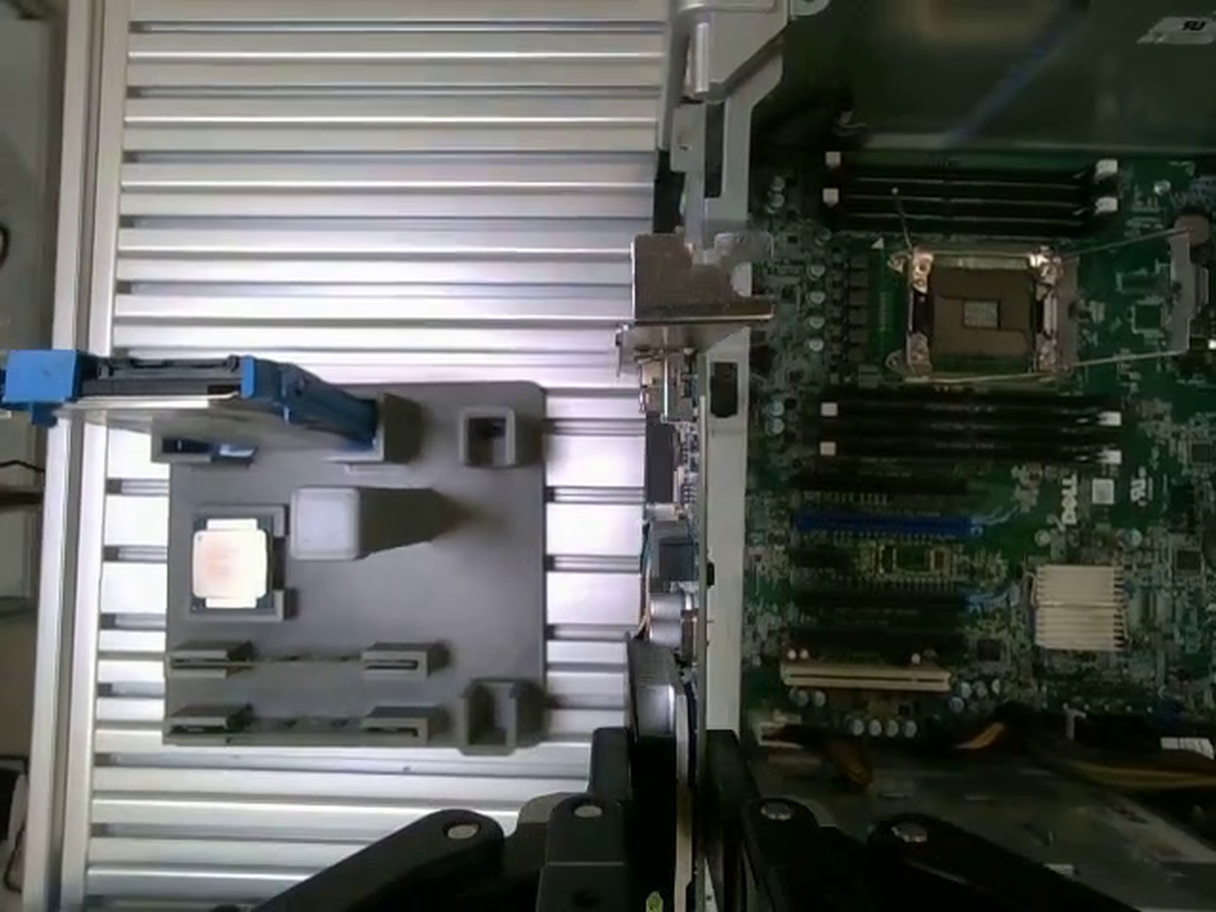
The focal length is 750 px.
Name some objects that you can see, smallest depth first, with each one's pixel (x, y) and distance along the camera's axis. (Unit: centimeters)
- silver heatsink: [1078, 608]; 39.0 cm
- black RAM slot: [838, 413]; 40.4 cm
- green computer motherboard: [983, 445]; 40.4 cm
- black RAM slot: [990, 424]; 40.4 cm
- black RAM slot: [863, 449]; 40.5 cm
- metal CPU socket: [998, 310]; 40.7 cm
- black RAM slot: [871, 223]; 40.9 cm

